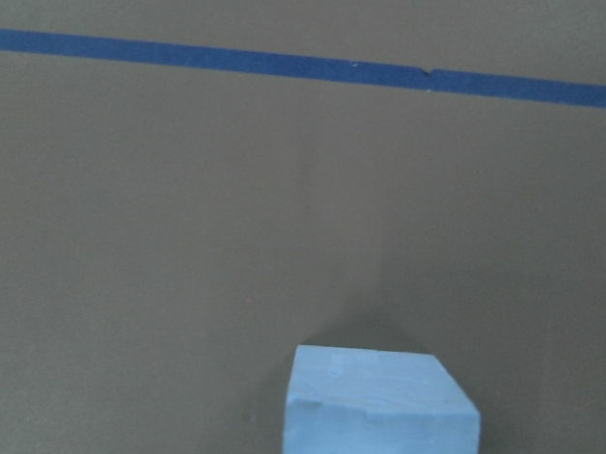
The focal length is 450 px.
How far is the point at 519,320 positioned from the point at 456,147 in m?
0.082

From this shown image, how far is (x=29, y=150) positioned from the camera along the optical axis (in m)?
0.205

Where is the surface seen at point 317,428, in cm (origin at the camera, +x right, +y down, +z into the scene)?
(0.5, 6.4, 14.2)

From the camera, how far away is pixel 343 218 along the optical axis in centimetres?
20.2

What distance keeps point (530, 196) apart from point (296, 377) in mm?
129

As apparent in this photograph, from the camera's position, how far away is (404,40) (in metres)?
0.200

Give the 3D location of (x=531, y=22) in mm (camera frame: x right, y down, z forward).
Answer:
(101, -91, 199)

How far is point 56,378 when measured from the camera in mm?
206

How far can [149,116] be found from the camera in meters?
0.204

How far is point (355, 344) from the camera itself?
20.2 cm

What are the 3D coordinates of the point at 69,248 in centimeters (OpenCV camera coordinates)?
(-10.7, 1.0, 20.5)

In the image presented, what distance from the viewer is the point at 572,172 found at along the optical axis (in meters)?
0.199

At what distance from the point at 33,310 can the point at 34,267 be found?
20 millimetres

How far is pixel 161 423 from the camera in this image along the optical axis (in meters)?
0.205

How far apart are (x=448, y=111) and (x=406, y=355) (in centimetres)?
11.0

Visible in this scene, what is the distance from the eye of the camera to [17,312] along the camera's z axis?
0.677 feet

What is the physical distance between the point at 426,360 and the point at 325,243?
0.066 metres

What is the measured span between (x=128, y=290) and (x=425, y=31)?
17.8 cm
